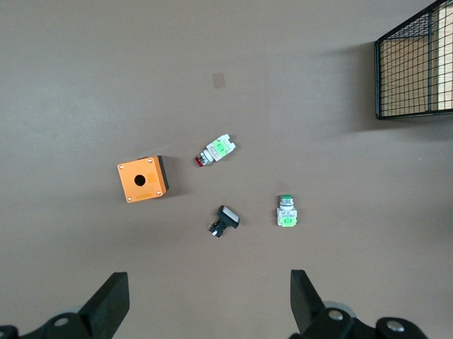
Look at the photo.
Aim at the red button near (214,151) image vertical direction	up
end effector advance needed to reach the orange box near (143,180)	37.3 centimetres
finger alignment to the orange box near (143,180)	left 15.7 centimetres, then up 1.4 centimetres
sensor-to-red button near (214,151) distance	55.1 centimetres
